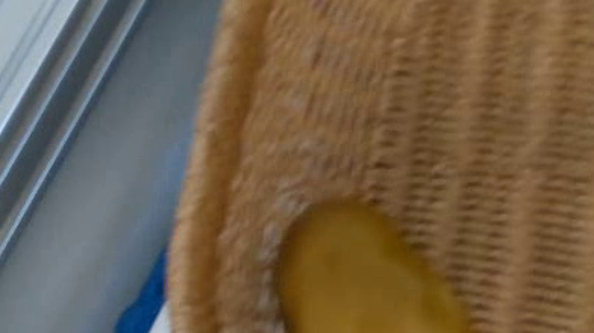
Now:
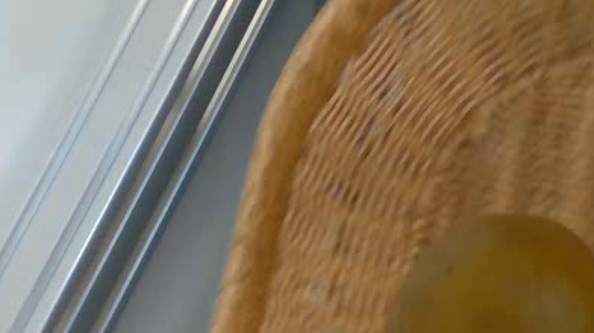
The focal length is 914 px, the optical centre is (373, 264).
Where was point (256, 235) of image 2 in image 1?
[247, 18]
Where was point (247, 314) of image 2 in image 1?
[236, 98]
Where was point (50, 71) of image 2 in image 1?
out of view
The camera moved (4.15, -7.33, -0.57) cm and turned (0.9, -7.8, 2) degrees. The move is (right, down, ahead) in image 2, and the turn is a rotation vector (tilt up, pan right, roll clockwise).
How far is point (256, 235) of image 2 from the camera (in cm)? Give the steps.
Match in image 1: (247, 18)
Lens distortion: small
Without the rotation = (247, 18) rotated by (-0.9, 7.8, -2) degrees = (364, 38)
Shift in y = 38 - 235 = -197 px
Pixels from centre = 38 - 264 = -226 px
Depth = (focal length * move down - pixels from centre * move ahead) / shift = (914 * (-7.33) - (-226) * (-0.57)) / (-197) = (-6699.62 - 128.82) / (-197) = -6828.44 / (-197) = 34.7 cm
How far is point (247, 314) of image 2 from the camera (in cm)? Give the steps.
Match in image 1: (236, 98)
Lens distortion: small
Without the rotation = (236, 98) rotated by (-0.9, 7.8, -2) degrees = (356, 117)
Shift in y = 117 - 314 = -197 px
Pixels from centre = 117 - 264 = -147 px
Depth = (focal length * move down - pixels from centre * move ahead) / shift = (914 * (-7.33) - (-147) * (-0.57)) / (-197) = (-6699.62 - 83.79) / (-197) = -6783.41 / (-197) = 34.4 cm
